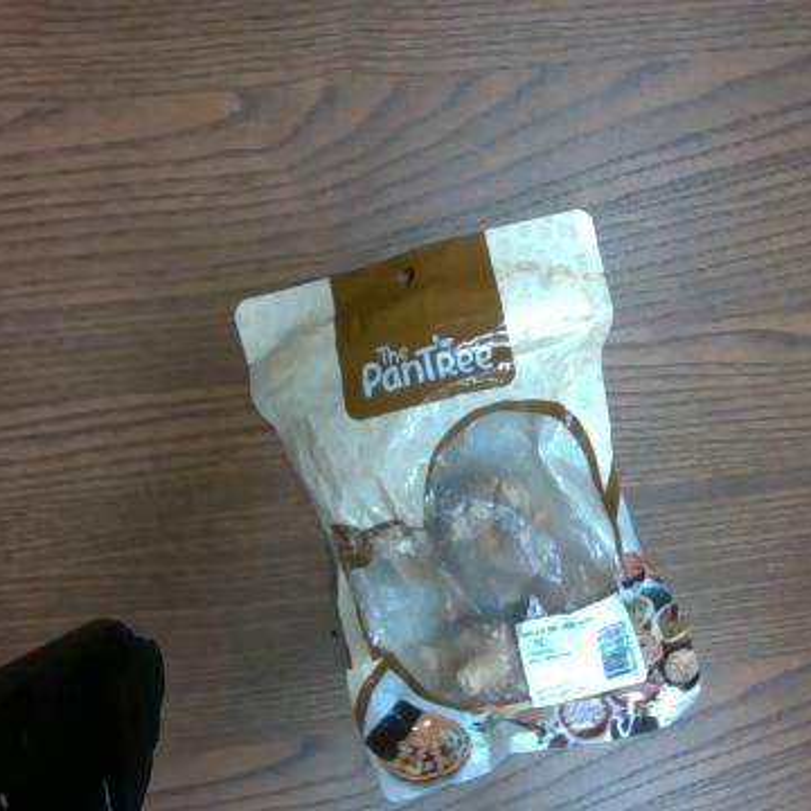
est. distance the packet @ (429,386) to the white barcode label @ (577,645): 0.123 meters.
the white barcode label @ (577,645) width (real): 0.047 meters.
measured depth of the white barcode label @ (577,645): 0.301 meters.
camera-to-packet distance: 0.290 meters.
